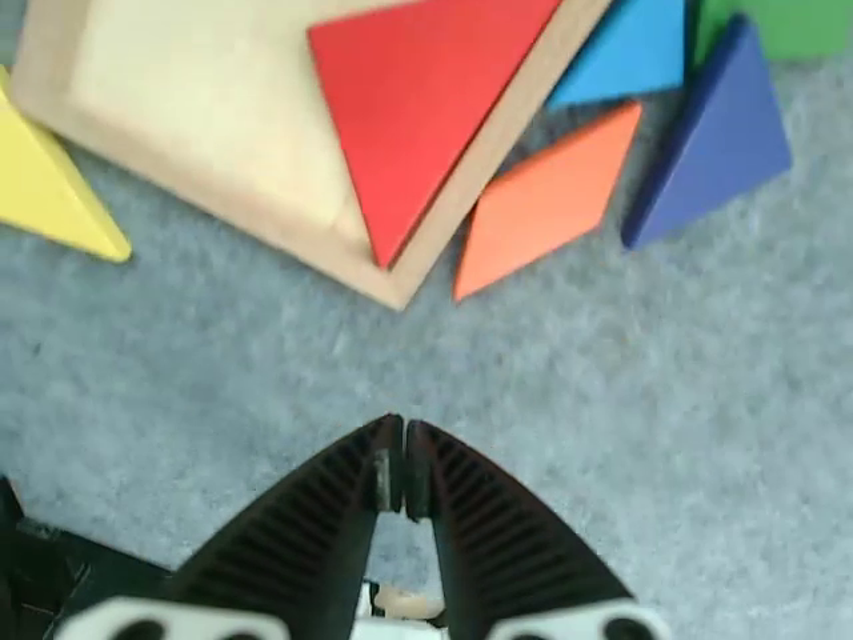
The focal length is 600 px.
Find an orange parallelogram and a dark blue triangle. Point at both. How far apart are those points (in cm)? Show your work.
Orange parallelogram: at (545, 200), depth: about 16.7 cm
Dark blue triangle: at (712, 135), depth: about 15.2 cm
Offset in the image plane: about 4.1 cm
Depth offset = 16.7 - 15.2 = 1.5 cm
Straight-line distance = sqrt(offset in the image plane^2 + depth offset^2) = sqrt(4.1^2 + 1.5^2) = 4.4 cm
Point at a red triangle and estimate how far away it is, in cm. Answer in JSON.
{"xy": [420, 107], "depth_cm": 15.4}
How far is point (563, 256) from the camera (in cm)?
18.3
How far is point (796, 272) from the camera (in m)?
0.183
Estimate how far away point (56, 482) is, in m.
0.239
